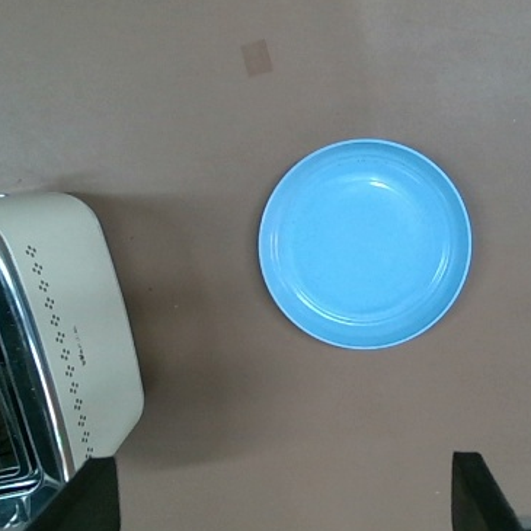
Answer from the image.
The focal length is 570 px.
In the camera image, if the gripper moves a little to the left, is it moving away from or toward the toaster at x=5, y=287?
=> toward
To put the toaster at x=5, y=287 at the image centre by turning the camera, should the camera turn left or right?
=> left
The plate at x=367, y=232 lands on which side, right or left, if the image is flipped side-to-side?
=> left
